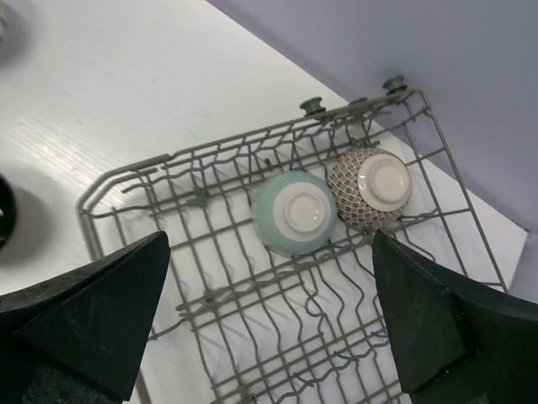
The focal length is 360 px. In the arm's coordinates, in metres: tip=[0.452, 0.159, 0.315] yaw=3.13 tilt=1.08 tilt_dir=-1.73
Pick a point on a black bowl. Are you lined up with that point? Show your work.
Black bowl: pixel (0, 199)
Spot straight below the gripper: (212, 256)
Offset right in the image ≈ -0.226 m
Offset up in the image ≈ 0.056 m
Image right, in the arm's axes = (cos(yaw), sin(yaw)) = (cos(3.13), sin(3.13)) = (-1.000, 0.012)
Image up, in the arm's axes = (-sin(yaw), cos(yaw)) = (-0.012, -1.000)
Move = offset right × image right + offset up × image up = -0.226 × (-1.000, 0.012) + 0.056 × (-0.012, -1.000) = (0.225, -0.059) m
Target = tip + move = (0.452, 0.159) + (0.225, -0.059) = (0.677, 0.100) m
Length of the move = √(0.225² + (-0.059)²) = 0.233 m
Lined up (within 0.02 m)? 0.233 ≥ 0.02, so no
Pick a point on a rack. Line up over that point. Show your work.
Rack: pixel (291, 338)
Spot straight below the gripper: (212, 256)
Offset right in the image ≈ 0.101 m
Offset up in the image ≈ -0.101 m
Image right, in the arm's axes = (cos(yaw), sin(yaw)) = (cos(3.13), sin(3.13)) = (-1.000, 0.012)
Image up, in the arm's axes = (-sin(yaw), cos(yaw)) = (-0.012, -1.000)
Move = offset right × image right + offset up × image up = 0.101 × (-1.000, 0.012) + (-0.101) × (-0.012, -1.000) = (-0.100, 0.102) m
Target = tip + move = (0.452, 0.159) + (-0.100, 0.102) = (0.352, 0.261) m
Length of the move = √((-0.100)² + 0.102²) = 0.143 m
Lined up already (within 0.02 m)? 0.143 ≥ 0.02, so no
